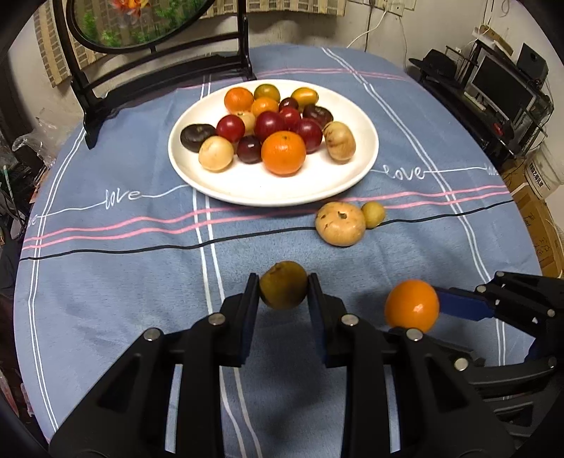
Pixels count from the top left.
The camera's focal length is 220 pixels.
Would the small brownish-yellow fruit at (282,285) go between two walls 4 cm apart? Return a boolean.
True
what is distance of the white plate to the camera
Round it.
22 cm.
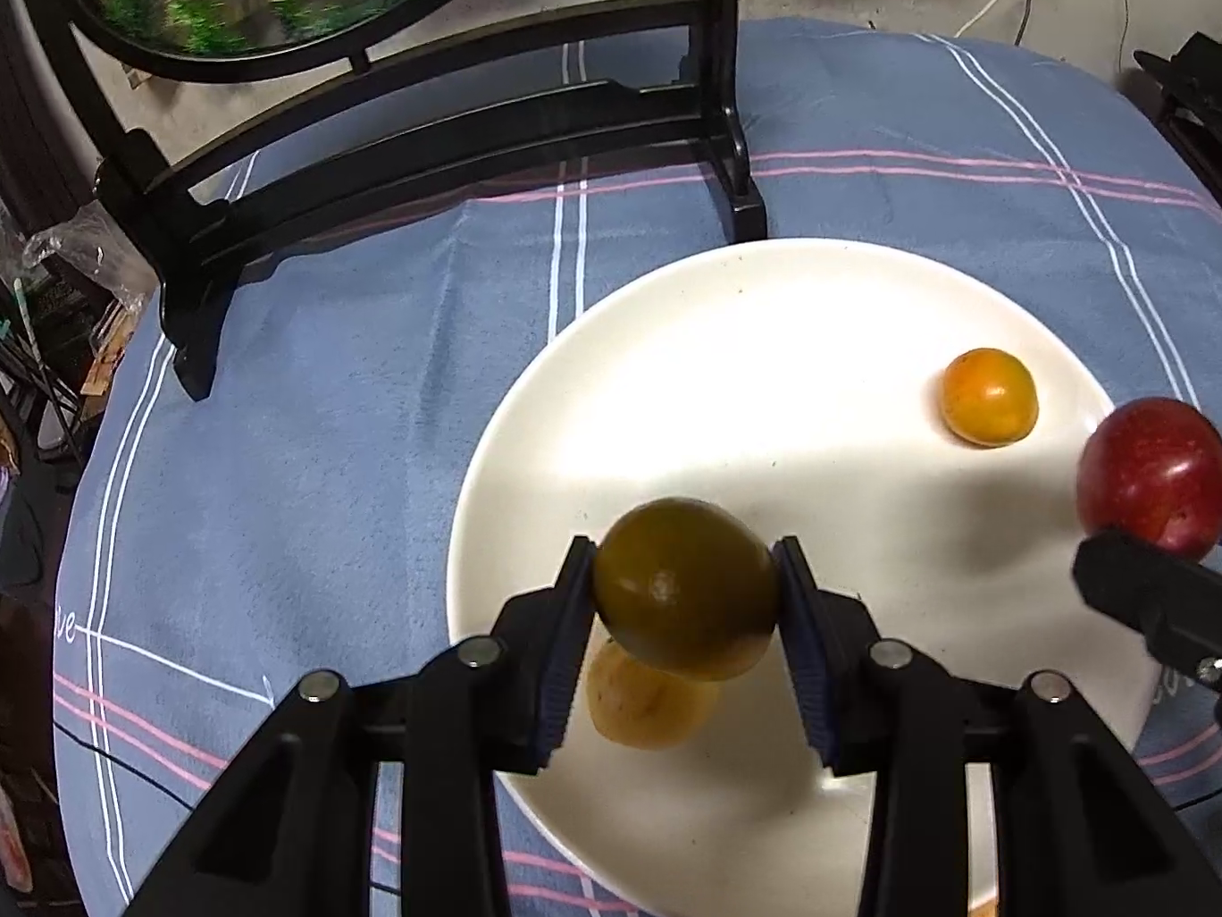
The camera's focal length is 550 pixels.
Would the dark olive-green fruit at (684,585) go between two walls 7.7 cm apart? Return a boolean.
True
what is distance of the white plate to the camera
Round it.
21 cm.
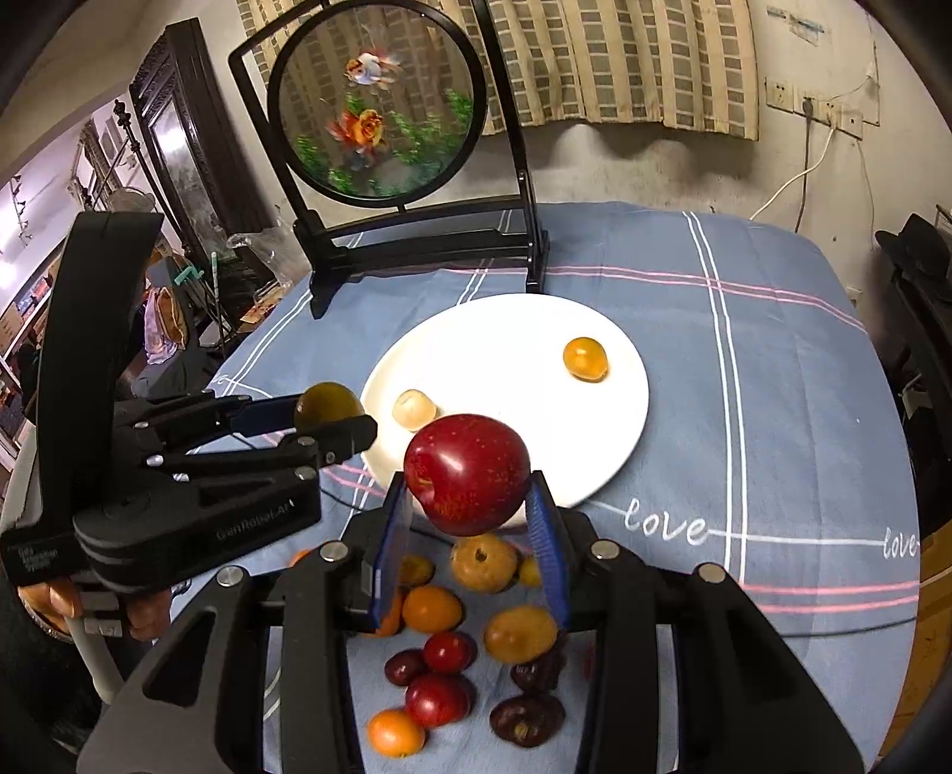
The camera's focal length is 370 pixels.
what is distance of the white plate to the camera
Round it.
37 cm.
